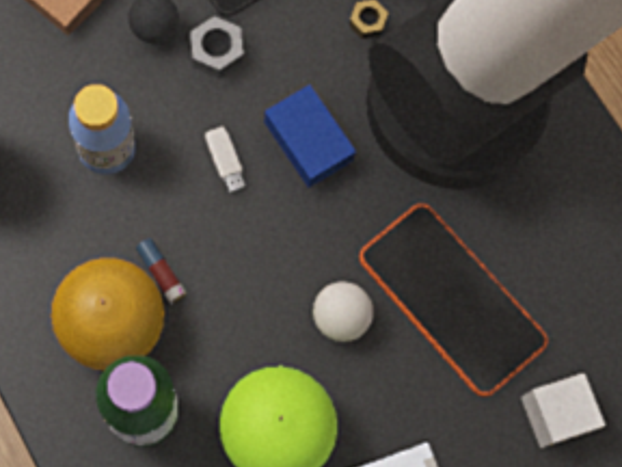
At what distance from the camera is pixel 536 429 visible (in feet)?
3.111

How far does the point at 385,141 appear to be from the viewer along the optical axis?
0.981 metres

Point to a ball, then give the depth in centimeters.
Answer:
(342, 312), 92.6 centimeters

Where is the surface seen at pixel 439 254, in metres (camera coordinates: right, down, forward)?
(0.095, 0.015, 0.978)

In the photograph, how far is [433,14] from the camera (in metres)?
0.899

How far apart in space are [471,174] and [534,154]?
0.070 meters

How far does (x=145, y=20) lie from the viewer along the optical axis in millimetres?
981

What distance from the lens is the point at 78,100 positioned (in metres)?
0.902

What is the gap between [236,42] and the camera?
0.998 meters

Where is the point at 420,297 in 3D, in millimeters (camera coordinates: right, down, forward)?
(80, 47, 968)

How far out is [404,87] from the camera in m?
0.912

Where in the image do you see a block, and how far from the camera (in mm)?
(309, 137), 978 mm

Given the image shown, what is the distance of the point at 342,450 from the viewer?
0.943 metres
